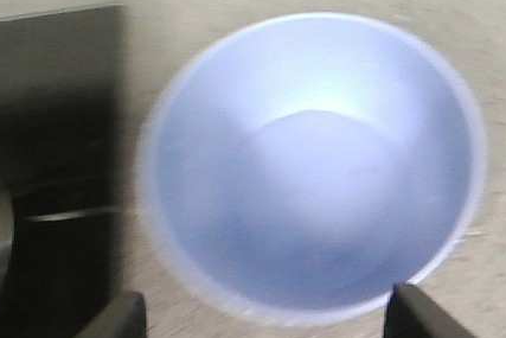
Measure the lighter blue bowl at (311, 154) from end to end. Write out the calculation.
Actual size ≈ 14.9 cm
Edges: (139, 168), (484, 168)
Apparent size = 484 - 139 = 345 px
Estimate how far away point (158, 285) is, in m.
0.315
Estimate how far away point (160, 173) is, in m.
0.271
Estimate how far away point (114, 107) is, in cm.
36.2
